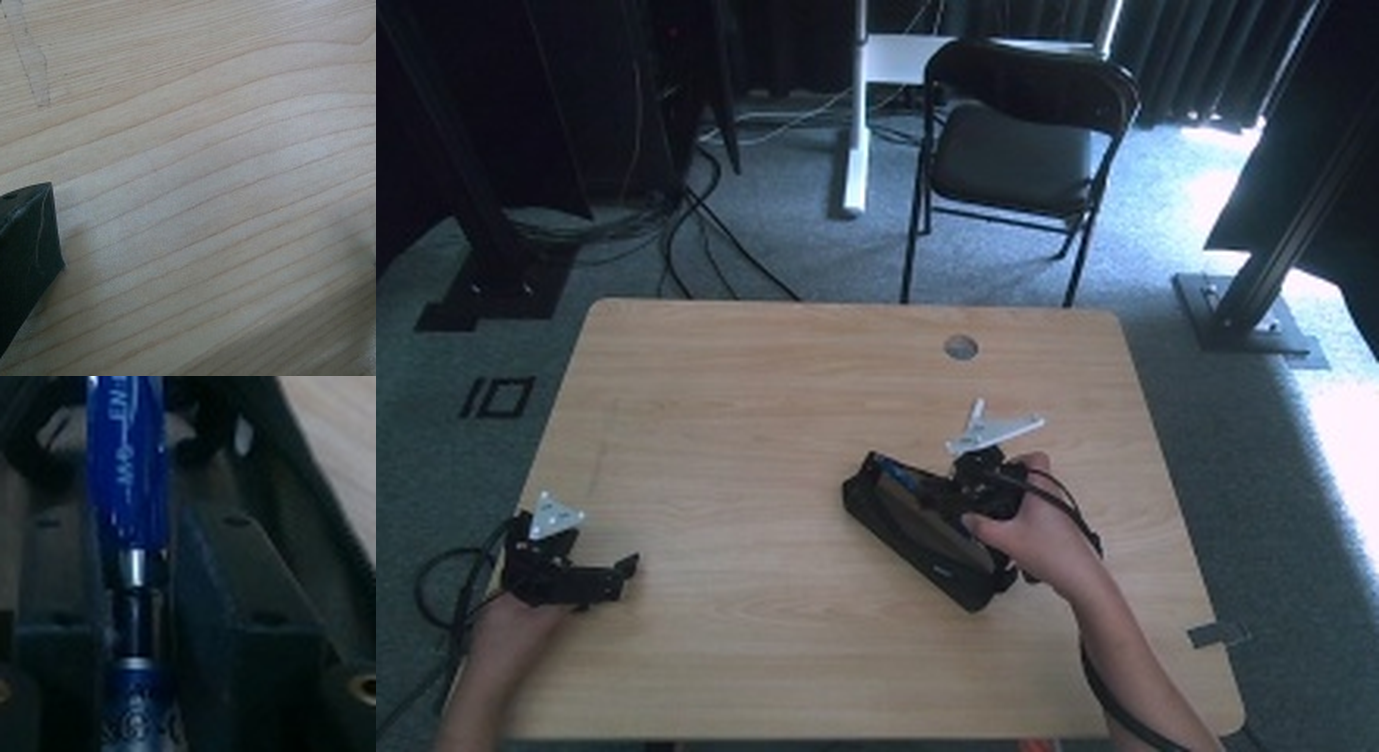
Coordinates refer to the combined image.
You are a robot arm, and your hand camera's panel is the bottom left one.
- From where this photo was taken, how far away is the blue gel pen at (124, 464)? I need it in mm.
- approx. 106 millimetres
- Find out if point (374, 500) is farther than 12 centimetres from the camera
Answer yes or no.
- yes
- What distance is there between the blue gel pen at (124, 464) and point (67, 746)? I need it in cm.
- approx. 4.2 centimetres
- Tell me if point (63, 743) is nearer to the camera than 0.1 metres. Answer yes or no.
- yes
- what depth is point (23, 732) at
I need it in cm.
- approx. 6.6 centimetres
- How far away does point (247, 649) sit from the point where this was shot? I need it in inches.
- approx. 3.0 inches
